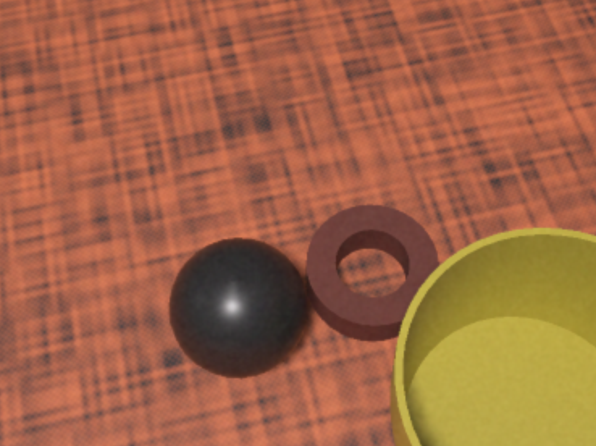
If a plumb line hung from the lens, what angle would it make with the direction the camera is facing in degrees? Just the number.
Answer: 28
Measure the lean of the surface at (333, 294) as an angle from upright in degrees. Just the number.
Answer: 90
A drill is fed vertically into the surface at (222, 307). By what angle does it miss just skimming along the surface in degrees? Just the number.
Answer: 66
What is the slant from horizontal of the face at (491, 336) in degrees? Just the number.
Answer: 0
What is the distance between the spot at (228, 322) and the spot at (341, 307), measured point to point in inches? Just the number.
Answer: 2.3
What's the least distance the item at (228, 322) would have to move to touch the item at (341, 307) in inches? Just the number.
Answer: 0.2
